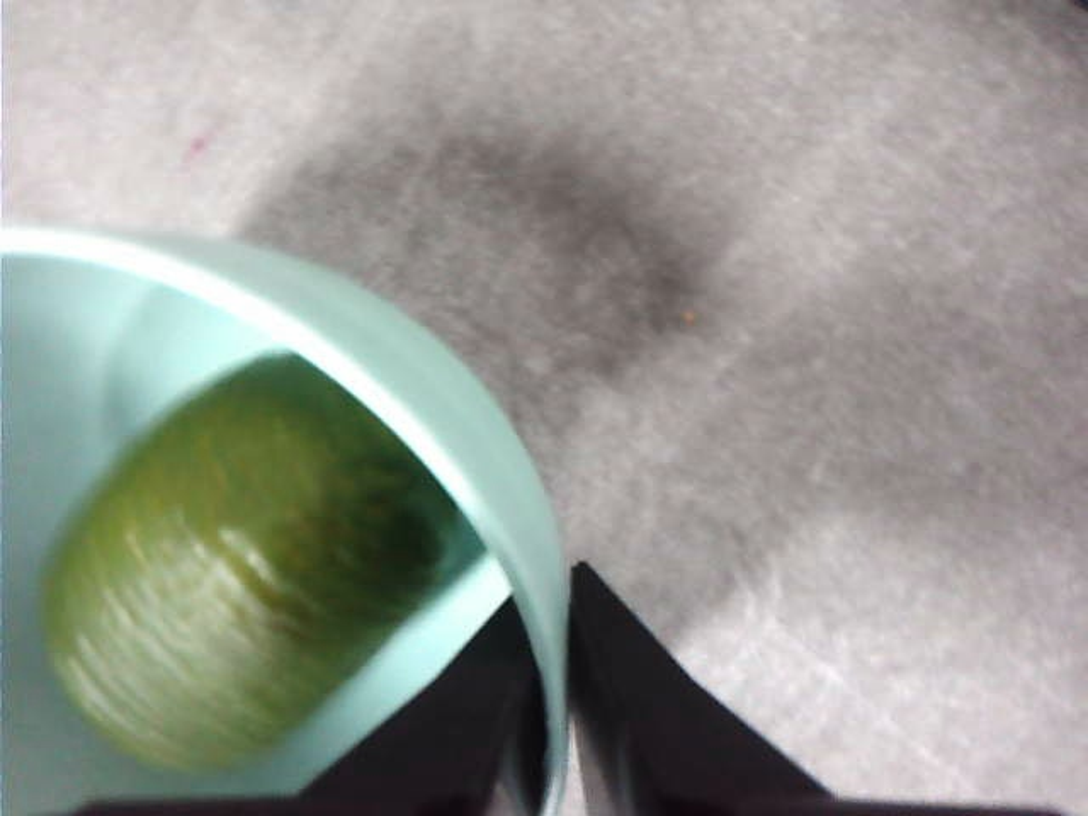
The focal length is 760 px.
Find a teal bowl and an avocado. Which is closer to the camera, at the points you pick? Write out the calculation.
Teal bowl: pixel (123, 323), depth ≈ 12.9 cm
Avocado: pixel (259, 543), depth ≈ 10.4 cm
Depths: 10.4 < 12.9
Closer: avocado
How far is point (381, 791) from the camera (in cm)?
6.7
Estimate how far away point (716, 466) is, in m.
0.14
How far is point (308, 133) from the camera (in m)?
0.14
